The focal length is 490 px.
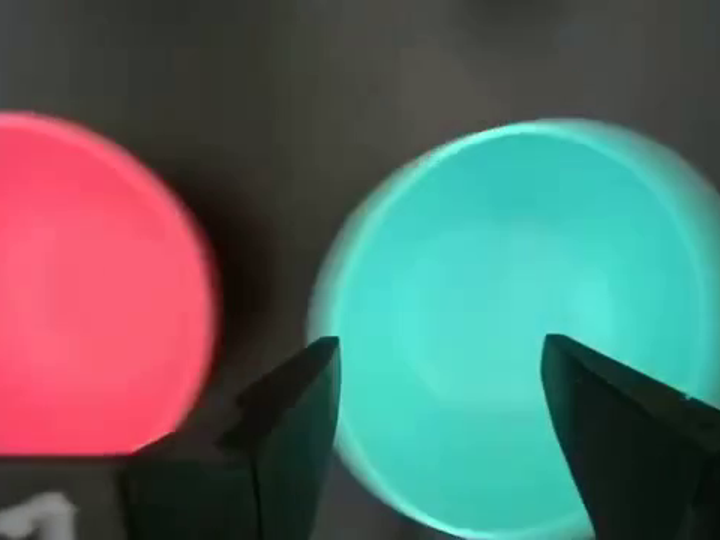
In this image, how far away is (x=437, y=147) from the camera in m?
0.262

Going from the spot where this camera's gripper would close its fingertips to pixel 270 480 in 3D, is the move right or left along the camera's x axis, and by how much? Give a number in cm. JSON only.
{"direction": "left", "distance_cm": 2.9}

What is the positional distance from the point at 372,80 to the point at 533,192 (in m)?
0.107

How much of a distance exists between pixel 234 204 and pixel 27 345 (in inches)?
4.82

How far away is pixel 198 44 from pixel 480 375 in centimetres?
22.3

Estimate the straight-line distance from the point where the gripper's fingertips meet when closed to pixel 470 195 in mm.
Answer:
125

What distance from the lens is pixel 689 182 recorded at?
263 mm

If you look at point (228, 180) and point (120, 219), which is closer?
point (120, 219)

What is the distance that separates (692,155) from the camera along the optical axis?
0.859 feet

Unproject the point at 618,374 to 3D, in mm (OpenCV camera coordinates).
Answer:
(44, 18, 80)

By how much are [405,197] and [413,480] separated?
4.78 inches

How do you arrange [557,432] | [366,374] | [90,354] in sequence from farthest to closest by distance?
[90,354] > [366,374] > [557,432]

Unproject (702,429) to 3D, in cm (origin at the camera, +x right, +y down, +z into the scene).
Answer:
(4.5, 2.1, 6.1)

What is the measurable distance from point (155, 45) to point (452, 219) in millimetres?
180

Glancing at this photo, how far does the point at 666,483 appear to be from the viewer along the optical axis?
62 mm

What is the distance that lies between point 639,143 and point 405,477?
217 mm

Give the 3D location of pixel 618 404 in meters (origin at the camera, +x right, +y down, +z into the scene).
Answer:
(0.040, 0.021, 0.073)

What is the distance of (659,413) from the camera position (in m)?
0.066

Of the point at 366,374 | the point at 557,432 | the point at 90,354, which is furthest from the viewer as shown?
the point at 90,354

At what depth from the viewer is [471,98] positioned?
260 mm

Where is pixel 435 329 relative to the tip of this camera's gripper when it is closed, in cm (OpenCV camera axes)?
(1.9, 1.0, 12.8)

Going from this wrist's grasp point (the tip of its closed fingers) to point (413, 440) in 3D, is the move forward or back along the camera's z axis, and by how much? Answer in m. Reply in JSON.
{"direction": "forward", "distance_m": 0.109}

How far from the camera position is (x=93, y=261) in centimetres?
25.2

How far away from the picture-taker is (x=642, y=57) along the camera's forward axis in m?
0.257

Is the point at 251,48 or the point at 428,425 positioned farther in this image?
the point at 251,48

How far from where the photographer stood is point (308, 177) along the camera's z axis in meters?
0.265

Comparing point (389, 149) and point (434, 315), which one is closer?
point (434, 315)
